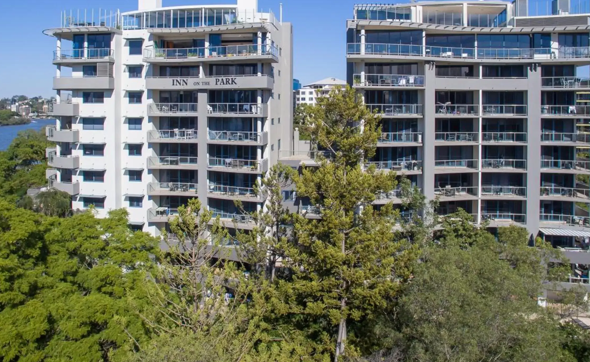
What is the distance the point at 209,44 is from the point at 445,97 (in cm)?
1719

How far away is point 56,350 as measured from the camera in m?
18.9

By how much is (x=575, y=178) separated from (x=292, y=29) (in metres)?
24.7

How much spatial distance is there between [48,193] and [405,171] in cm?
2565

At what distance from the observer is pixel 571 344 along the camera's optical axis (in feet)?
76.4

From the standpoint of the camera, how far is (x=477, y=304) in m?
18.3

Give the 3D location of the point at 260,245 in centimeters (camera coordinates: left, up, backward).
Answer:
(193, -354, -2723)

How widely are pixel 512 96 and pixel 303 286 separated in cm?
2183

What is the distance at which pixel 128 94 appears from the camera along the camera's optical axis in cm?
3607

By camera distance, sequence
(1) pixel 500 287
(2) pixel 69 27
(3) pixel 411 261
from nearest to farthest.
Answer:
(1) pixel 500 287 → (3) pixel 411 261 → (2) pixel 69 27

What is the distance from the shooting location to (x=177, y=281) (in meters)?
22.5

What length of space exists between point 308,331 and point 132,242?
34.1 feet

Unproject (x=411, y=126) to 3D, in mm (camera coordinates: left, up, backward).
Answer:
(-8205, 3863, -34705)

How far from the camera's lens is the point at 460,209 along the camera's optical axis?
32488 mm

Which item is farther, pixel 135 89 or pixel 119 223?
pixel 135 89

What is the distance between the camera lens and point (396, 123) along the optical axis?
114 feet

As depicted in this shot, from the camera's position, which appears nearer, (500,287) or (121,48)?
(500,287)

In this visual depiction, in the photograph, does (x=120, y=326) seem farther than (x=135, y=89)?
No

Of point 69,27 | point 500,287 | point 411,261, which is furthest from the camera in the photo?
point 69,27

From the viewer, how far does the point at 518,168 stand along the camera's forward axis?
3457 centimetres

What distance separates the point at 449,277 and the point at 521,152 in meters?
19.5

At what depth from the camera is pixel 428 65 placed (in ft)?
110

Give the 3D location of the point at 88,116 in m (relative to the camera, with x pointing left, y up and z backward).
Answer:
(15.30, 4.77, -36.05)
